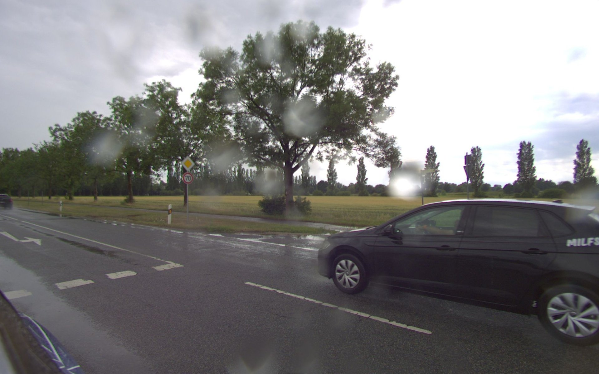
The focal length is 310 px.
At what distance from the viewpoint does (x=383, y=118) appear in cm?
1640

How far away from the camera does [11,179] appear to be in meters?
74.5

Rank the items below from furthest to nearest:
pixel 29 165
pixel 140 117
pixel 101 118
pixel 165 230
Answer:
pixel 29 165 > pixel 101 118 > pixel 140 117 > pixel 165 230

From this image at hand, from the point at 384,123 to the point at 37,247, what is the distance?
1537 centimetres

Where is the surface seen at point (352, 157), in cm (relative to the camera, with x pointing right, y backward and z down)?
(454, -2459, -216)

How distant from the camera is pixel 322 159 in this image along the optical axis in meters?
26.8

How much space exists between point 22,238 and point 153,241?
462 centimetres

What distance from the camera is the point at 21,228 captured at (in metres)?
13.5

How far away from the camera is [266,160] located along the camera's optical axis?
2134cm

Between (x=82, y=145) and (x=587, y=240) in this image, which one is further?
(x=82, y=145)

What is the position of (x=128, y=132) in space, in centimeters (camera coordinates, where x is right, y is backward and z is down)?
(-1943, -3630, -605)

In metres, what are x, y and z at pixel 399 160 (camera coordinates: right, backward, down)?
(6.31, -18.76, -1.49)

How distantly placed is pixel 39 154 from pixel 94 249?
7357 cm

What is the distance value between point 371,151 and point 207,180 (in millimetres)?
17521

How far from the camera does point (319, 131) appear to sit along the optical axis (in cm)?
1657

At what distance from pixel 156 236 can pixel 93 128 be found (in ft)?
116

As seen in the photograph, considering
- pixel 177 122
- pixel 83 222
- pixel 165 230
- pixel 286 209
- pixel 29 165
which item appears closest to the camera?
pixel 165 230

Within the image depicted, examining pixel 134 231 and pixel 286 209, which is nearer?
pixel 134 231

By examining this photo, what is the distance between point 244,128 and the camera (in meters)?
21.2

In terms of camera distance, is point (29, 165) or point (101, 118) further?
point (29, 165)

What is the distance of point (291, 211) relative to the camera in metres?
21.1

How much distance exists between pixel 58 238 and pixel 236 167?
67.8ft

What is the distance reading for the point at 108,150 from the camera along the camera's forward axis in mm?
35997
